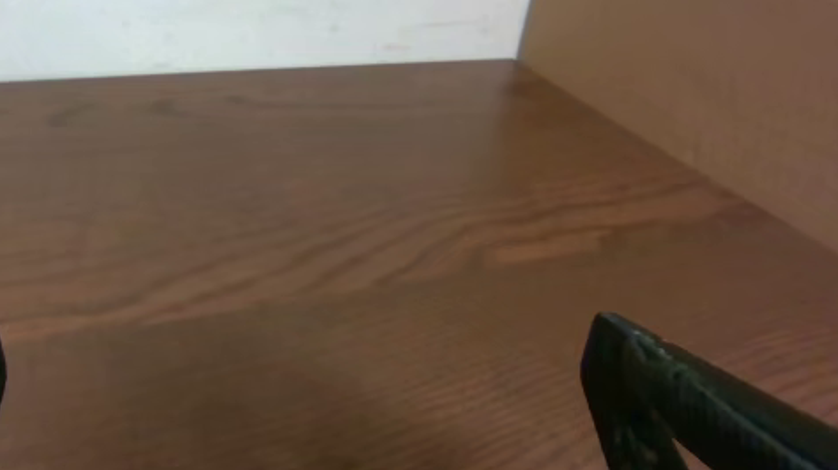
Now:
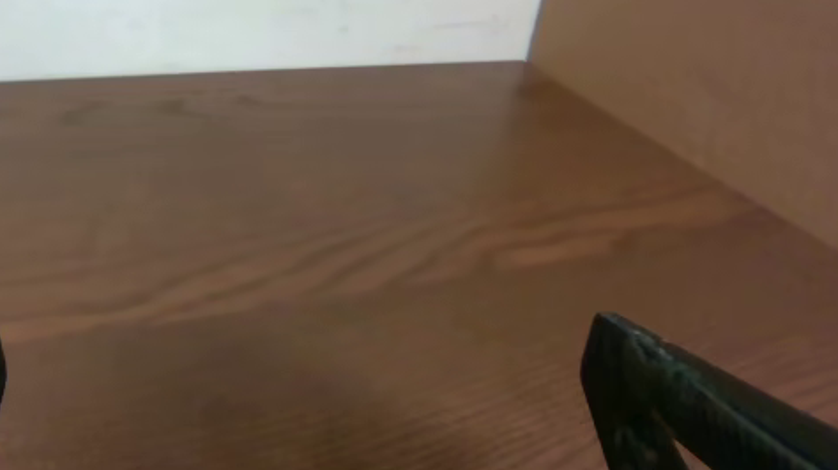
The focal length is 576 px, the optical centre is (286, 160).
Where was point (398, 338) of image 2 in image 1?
[388, 336]
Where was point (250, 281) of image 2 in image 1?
[240, 281]
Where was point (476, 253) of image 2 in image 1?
[466, 251]
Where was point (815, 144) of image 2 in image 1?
[800, 139]
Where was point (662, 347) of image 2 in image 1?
on the gripper
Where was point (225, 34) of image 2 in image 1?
[215, 34]
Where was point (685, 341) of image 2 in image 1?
[672, 337]
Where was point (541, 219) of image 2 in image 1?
[531, 217]
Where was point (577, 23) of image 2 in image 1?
[566, 21]
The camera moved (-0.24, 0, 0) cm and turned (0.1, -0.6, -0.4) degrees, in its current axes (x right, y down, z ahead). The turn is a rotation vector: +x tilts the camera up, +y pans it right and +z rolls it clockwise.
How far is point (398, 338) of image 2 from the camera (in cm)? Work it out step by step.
Same point in image 1: (388, 336)
Lens distortion: small
Without the rotation = (388, 336) rotated by (-0.1, 0.6, 0.4) degrees = (393, 338)
Disparity in x = 393 - 398 = -5 px, too small to triangulate
Depth ~ 30.4 cm
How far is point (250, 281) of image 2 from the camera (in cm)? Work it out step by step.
Same point in image 1: (240, 281)
Lens distortion: small
Without the rotation = (240, 281) rotated by (-0.1, 0.6, 0.4) degrees = (245, 282)
Disparity in x = 245 - 250 = -5 px, too small to triangulate
Depth ~ 33.4 cm
